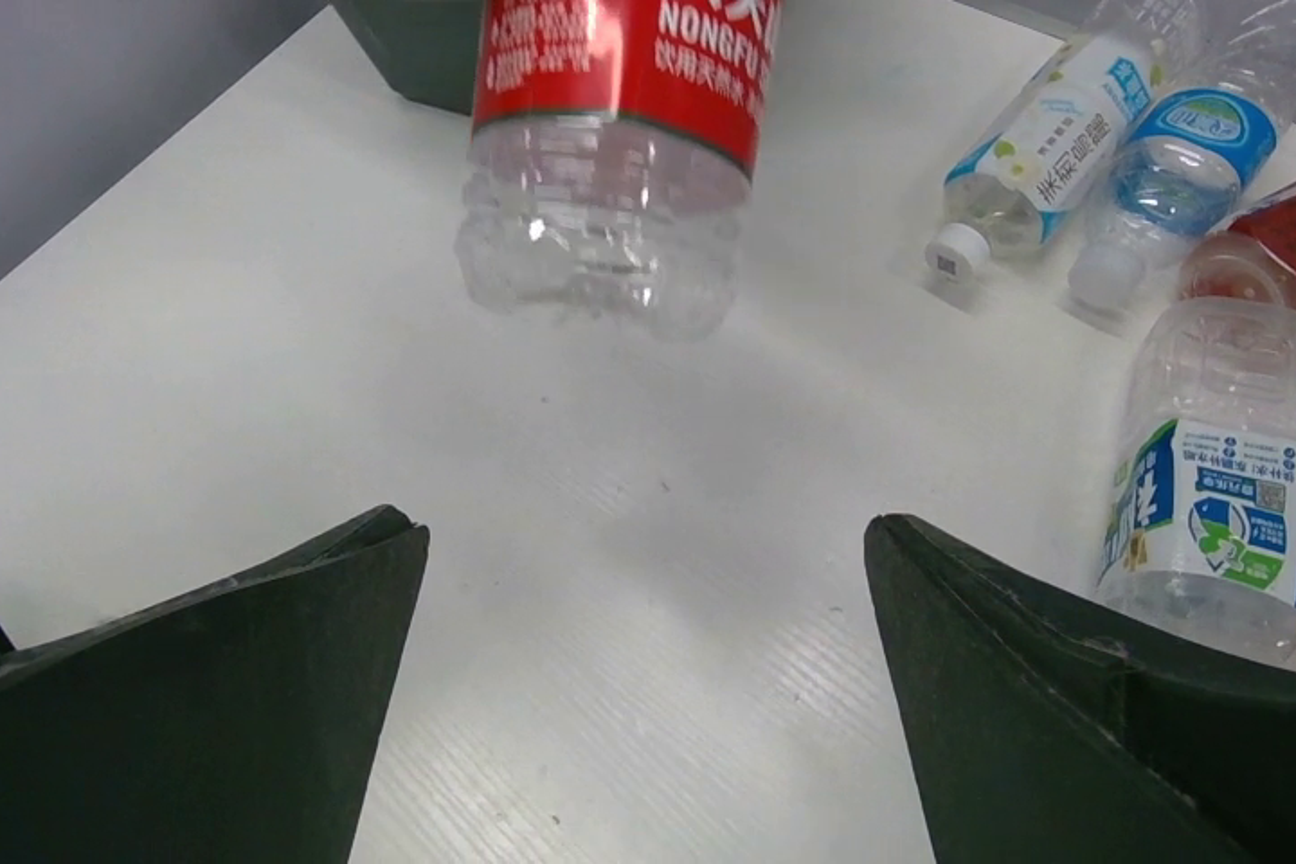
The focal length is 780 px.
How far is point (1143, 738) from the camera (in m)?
0.07
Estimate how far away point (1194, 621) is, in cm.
30.1
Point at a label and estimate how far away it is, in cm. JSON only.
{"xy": [1214, 485], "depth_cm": 31.2}
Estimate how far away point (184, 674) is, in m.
0.07
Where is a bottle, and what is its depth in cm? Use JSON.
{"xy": [1017, 184], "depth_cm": 39.1}
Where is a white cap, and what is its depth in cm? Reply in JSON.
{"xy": [960, 247], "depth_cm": 40.0}
